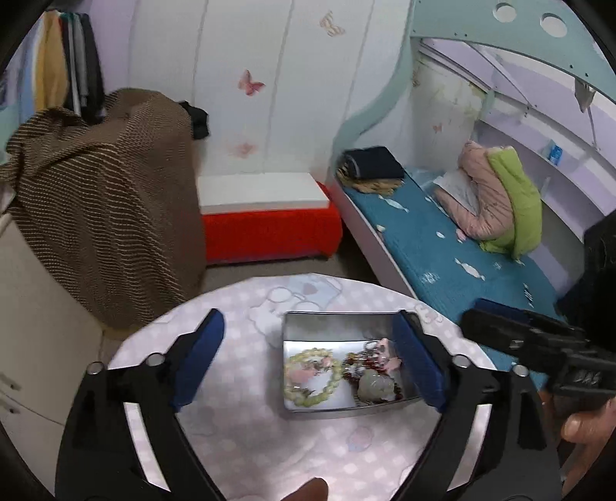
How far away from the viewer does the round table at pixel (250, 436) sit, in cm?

17.1 cm

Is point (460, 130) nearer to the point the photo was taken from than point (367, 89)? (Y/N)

N

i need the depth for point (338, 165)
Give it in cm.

125.9 cm

